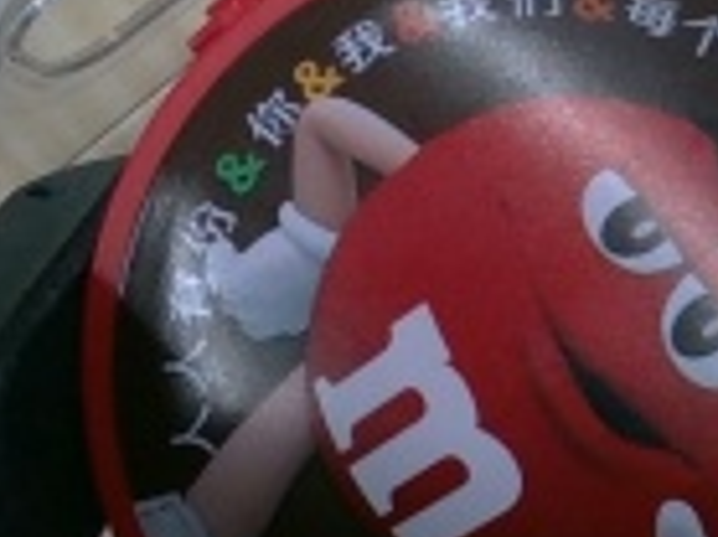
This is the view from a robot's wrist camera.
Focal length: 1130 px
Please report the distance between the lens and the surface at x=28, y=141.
It's 16 centimeters away.
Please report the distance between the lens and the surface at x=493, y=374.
It's 7 centimeters away.
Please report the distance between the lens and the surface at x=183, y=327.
It's 7 centimeters away.
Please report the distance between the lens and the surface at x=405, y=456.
It's 7 centimeters away.
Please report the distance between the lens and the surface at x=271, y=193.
It's 7 centimeters away.
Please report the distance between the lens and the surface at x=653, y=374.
It's 7 centimeters away.
